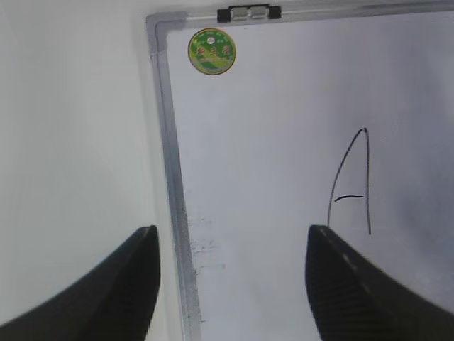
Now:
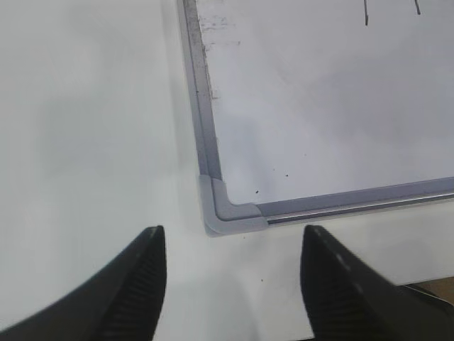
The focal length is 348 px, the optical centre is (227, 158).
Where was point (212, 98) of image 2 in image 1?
[201, 321]
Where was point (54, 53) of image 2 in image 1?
[58, 277]
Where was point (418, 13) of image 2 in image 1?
[370, 233]
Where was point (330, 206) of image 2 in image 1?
out of view
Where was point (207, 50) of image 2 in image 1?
[197, 274]
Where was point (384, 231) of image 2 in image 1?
out of view
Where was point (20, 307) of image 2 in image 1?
out of view
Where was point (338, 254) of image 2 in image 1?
on the gripper
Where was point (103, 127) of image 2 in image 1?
out of view
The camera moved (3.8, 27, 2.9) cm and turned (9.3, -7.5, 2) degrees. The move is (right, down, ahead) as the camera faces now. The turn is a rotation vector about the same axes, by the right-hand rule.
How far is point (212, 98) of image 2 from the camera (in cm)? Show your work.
Match in image 1: (201, 321)
Lens distortion: small
Corrected for the turn = (201, 321) rotated by (-9.3, 7.5, -2) degrees = (254, 396)
Parallax in y = 396 - 98 = 298 px
Pixels from centre = 396 - 158 = 238 px
Depth = (focal length * move down - pixels from centre * move ahead) / parallax = (348 * 27 - 238 * 2.9) / 298 = (9396 - 690.2) / 298 = 8705.8 / 298 = 29.2 cm
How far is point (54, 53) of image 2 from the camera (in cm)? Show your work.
Match in image 1: (58, 277)
Lens distortion: small
Corrected for the turn = (58, 277) rotated by (-9.3, 7.5, -2) degrees = (107, 341)
Parallax in y = 341 - 53 = 288 px
Pixels from centre = 341 - 158 = 183 px
Depth = (focal length * move down - pixels from centre * move ahead) / parallax = (348 * 27 - 183 * 2.9) / 288 = (9396 - 530.7) / 288 = 8865.3 / 288 = 30.8 cm
